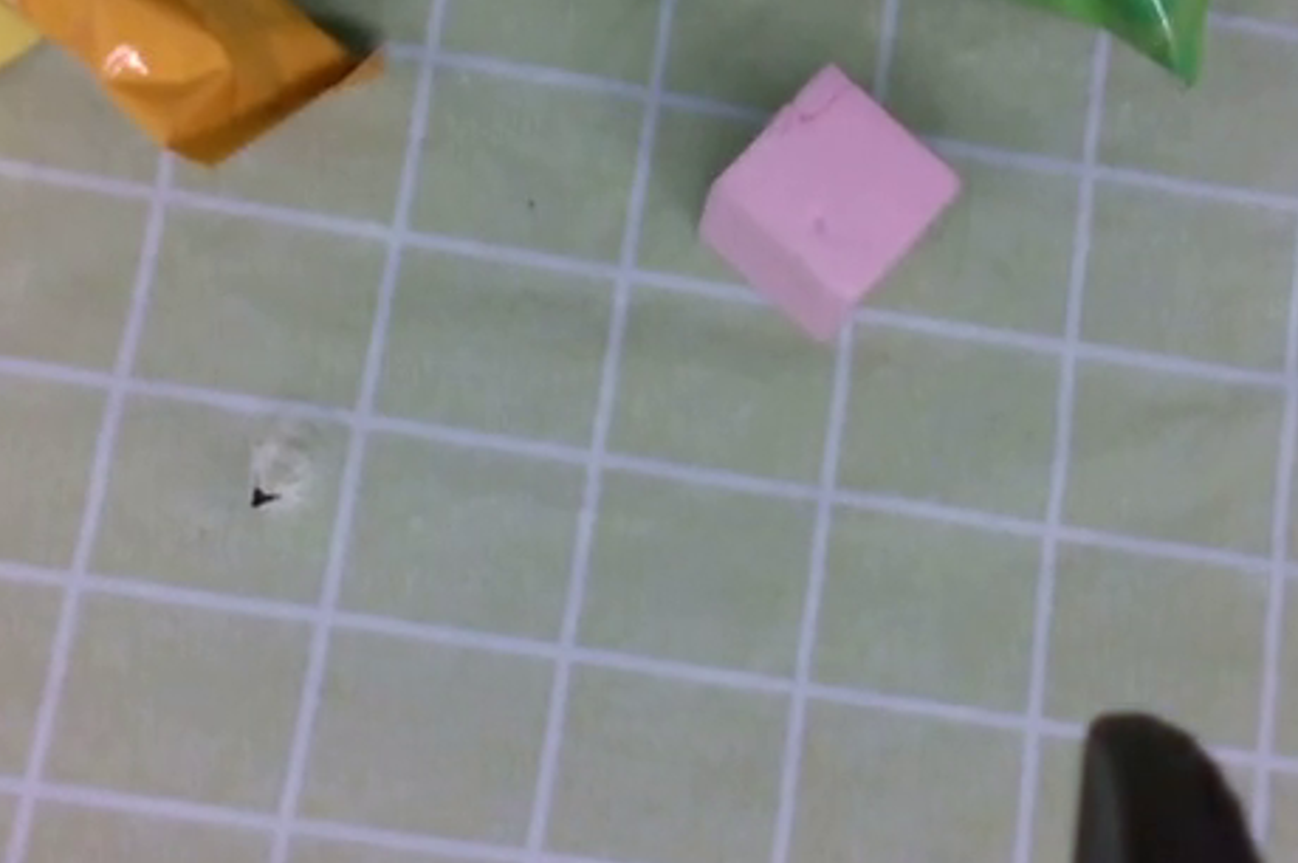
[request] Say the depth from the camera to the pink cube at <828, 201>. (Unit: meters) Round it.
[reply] Depth: 0.33 m.
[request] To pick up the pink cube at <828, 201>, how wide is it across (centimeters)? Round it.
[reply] Maybe 5 cm.
